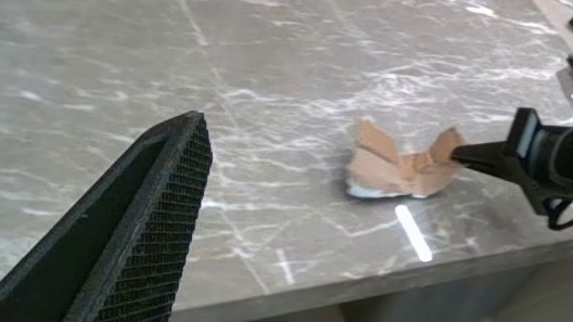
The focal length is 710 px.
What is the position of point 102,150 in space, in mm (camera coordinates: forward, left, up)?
(564, 134, 8)

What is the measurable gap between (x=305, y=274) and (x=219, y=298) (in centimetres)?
6.8

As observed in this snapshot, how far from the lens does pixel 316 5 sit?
78.8 cm

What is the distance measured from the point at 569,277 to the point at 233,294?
0.569m

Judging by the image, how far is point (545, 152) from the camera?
542mm

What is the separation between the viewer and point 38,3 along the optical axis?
659 millimetres

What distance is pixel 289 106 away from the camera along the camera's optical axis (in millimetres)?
660

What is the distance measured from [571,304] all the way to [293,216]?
0.523 meters

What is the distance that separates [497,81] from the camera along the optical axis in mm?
789

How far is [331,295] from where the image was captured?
0.553 m

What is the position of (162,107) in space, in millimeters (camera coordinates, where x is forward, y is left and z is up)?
(612, 99, 44)

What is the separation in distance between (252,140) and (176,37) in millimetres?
137

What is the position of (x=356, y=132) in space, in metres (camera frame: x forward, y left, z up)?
(0.660, -0.068, 0.027)

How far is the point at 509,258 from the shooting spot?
62.0cm

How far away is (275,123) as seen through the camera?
2.100 ft

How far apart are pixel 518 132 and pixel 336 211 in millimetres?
162

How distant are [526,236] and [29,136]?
422 mm

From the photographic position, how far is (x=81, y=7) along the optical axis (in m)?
0.674
